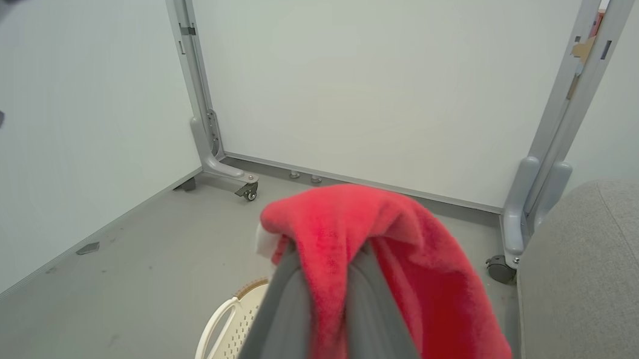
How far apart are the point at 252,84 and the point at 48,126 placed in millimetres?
519

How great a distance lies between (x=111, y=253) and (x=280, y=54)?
0.720m

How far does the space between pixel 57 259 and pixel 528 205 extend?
3.766 ft

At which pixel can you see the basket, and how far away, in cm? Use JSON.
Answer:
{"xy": [226, 341], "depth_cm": 45.4}

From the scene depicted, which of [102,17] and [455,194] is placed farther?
[455,194]

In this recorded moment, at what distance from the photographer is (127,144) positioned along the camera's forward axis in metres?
0.753

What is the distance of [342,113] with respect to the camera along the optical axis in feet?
2.789

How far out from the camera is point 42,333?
0.589 m

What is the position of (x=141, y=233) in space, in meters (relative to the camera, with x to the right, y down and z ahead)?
(-0.524, 0.159, 0.856)

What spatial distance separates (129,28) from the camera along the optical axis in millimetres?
690

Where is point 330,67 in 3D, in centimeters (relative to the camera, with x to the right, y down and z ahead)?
(2.8, -30.2, 79.9)

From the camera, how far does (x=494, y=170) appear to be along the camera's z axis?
2.477ft

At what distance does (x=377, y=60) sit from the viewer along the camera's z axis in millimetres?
744

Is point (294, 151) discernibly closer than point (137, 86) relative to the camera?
No

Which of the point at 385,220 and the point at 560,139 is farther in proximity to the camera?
the point at 560,139

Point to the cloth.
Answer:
[391,250]

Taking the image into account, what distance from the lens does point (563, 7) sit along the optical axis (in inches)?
22.00

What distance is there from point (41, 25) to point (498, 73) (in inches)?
36.89

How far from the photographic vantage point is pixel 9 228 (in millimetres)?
564
